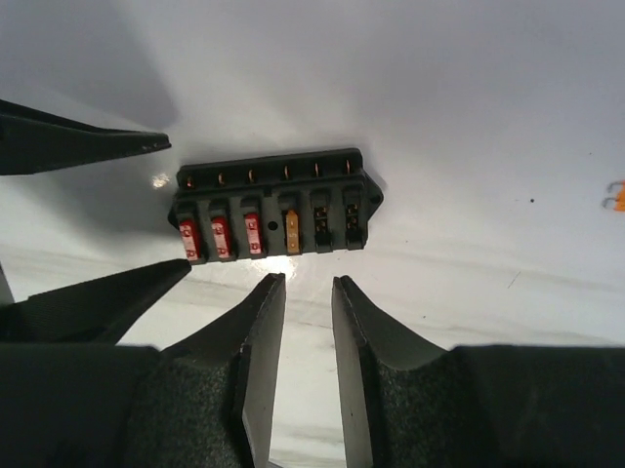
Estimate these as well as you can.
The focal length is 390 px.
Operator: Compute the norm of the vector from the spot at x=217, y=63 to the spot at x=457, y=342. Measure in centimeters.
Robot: approx 22.7 centimeters
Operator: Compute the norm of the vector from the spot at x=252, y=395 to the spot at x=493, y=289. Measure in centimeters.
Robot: approx 20.8 centimeters
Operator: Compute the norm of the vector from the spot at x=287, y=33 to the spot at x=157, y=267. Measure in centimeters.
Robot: approx 12.6 centimeters
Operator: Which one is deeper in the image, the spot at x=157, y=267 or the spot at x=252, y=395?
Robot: Looks like the spot at x=157, y=267.
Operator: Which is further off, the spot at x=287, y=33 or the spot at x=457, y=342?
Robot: the spot at x=457, y=342
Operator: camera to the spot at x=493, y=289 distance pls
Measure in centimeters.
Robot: 24.2 centimeters from the camera.
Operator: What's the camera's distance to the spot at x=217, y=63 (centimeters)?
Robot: About 17.7 centimeters.
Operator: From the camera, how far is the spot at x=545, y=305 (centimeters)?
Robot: 25.0 centimeters from the camera.
